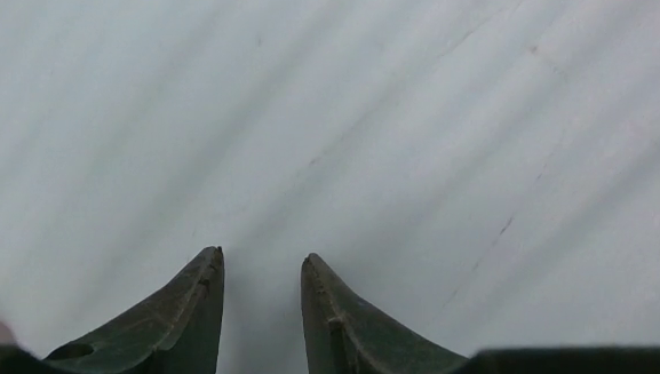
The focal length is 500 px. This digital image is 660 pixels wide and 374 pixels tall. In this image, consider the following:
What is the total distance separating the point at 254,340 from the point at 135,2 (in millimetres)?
126

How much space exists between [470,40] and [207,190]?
3.71 inches

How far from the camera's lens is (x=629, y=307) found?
145 millimetres

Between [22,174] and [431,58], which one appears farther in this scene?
[22,174]

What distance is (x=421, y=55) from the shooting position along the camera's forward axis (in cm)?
15.4

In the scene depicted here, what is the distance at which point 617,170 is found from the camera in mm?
147

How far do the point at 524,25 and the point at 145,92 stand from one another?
0.12 meters

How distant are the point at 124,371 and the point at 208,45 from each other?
0.451 ft

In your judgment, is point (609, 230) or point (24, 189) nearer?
point (609, 230)

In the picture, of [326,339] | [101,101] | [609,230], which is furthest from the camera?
[101,101]

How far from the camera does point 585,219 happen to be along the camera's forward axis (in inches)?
5.82

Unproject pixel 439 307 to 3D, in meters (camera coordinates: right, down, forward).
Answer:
(0.032, 0.036, 0.152)

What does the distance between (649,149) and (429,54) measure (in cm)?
6.5

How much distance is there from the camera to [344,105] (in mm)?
157

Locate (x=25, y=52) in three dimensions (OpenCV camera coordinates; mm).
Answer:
(-118, -53, 179)

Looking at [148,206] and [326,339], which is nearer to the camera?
[326,339]

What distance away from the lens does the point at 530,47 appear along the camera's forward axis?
0.15m

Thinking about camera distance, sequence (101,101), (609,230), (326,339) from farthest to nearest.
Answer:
(101,101) → (609,230) → (326,339)

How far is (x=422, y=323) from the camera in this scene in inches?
5.97

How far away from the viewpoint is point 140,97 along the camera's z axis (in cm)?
17.1

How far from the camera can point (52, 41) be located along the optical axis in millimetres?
177

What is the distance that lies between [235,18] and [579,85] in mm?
107

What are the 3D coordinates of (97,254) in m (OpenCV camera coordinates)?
(-0.084, 0.025, 0.170)
